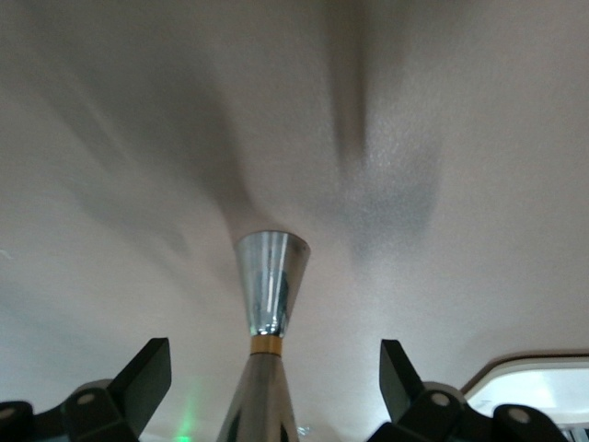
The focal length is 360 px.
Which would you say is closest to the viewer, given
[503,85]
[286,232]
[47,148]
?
[503,85]

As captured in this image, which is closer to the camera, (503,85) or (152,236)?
(503,85)

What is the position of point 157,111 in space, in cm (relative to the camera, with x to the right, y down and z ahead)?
(-4.8, -3.9, 12.2)

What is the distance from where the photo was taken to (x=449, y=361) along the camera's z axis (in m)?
0.34

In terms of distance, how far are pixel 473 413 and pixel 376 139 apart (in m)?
0.09

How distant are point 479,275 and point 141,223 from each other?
0.621ft

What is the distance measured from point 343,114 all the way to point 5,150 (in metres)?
0.13

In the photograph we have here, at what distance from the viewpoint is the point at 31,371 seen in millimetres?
383

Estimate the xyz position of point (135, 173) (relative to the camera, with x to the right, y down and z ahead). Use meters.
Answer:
(-0.066, -0.021, 0.145)

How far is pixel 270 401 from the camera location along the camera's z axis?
13.4cm

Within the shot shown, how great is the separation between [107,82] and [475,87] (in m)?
0.12

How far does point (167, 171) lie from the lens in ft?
0.47

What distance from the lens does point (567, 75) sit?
4.32 inches

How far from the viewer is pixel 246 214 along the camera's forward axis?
16.6 centimetres

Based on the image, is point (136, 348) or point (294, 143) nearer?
point (294, 143)

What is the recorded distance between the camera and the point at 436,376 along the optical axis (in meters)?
0.38

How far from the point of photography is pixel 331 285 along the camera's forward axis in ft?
0.72
